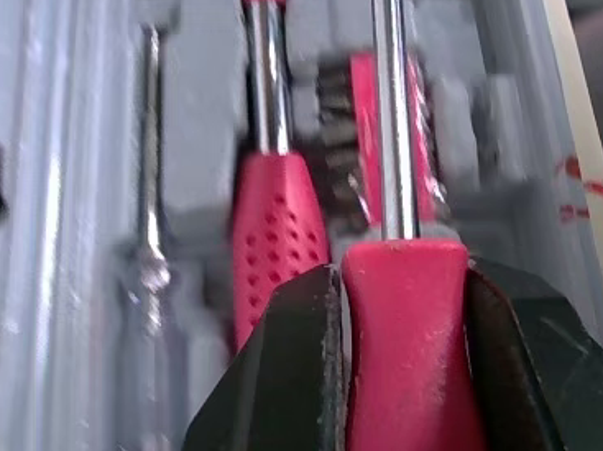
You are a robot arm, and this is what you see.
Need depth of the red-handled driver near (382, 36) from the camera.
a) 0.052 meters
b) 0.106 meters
b
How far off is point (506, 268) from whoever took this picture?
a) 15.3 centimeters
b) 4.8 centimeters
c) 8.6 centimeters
c
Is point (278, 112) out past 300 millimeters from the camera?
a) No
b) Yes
a
